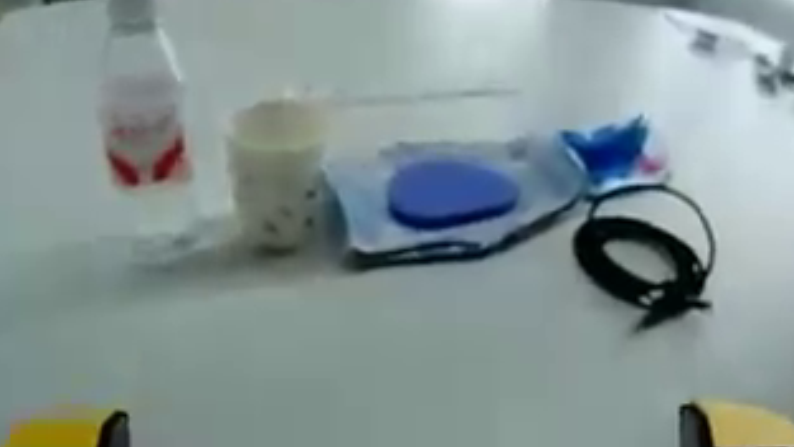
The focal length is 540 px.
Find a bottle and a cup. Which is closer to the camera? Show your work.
Bottle: at (140, 95), depth ≈ 26.7 cm
Cup: at (270, 227), depth ≈ 34.2 cm
Comparison: 26.7 < 34.2
Answer: bottle
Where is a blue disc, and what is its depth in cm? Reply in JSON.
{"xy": [440, 194], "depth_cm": 41.0}
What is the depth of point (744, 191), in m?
0.505
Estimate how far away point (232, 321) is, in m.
0.297
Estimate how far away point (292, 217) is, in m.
0.342
